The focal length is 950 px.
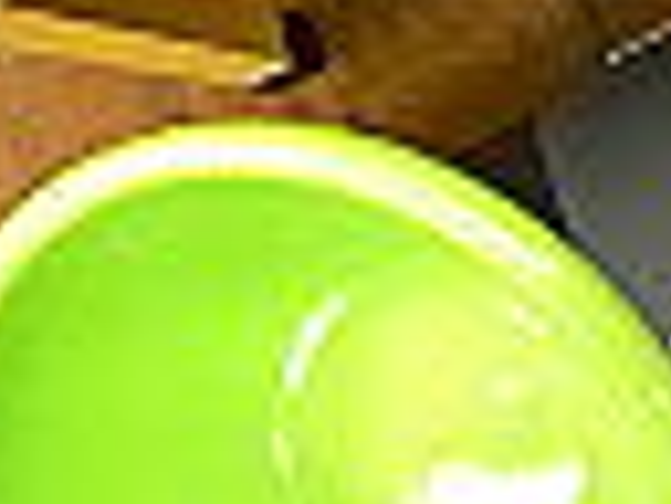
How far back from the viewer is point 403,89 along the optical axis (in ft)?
3.623

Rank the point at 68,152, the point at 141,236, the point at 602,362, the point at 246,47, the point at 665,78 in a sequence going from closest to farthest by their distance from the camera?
the point at 602,362
the point at 141,236
the point at 665,78
the point at 246,47
the point at 68,152

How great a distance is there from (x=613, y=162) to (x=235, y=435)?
542 mm

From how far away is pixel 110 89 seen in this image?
1473 millimetres

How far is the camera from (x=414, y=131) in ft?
3.610

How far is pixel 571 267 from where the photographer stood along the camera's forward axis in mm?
146

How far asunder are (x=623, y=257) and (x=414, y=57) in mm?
513

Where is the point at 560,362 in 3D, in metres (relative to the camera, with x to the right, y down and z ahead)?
(0.038, 0.019, 0.159)

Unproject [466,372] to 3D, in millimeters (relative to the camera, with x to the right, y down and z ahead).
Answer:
(24, 22, 171)

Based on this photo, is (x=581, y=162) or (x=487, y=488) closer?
(x=487, y=488)

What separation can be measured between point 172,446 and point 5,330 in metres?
0.032

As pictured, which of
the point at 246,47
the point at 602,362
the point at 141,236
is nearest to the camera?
the point at 602,362

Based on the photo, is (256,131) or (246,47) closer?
(256,131)

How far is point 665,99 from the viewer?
2.107ft

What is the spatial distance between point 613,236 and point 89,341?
0.538m

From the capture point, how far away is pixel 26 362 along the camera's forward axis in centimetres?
16.7

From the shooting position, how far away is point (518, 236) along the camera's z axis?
5.73 inches

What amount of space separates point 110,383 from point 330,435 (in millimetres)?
38

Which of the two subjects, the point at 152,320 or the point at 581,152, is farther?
the point at 581,152

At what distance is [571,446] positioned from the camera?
0.160 metres

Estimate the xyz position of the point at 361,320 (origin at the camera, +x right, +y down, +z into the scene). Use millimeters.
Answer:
(5, 13, 182)

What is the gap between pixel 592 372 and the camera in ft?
0.472

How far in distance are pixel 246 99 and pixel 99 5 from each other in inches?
14.07
